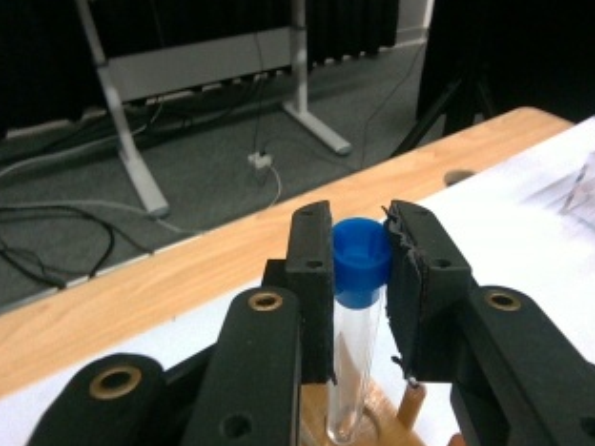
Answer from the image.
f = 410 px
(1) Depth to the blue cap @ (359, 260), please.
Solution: 3.5 inches.
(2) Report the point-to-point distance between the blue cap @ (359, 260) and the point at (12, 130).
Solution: 83.3 inches.
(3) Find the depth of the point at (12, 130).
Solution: 70.2 inches.
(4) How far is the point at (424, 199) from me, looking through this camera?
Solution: 16.5 inches.
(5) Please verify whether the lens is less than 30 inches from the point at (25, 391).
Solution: Yes.
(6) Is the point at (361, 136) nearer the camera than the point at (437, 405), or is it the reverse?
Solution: The point at (437, 405).
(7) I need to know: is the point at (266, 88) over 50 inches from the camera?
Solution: Yes.
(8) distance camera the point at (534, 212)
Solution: 15.8 inches.
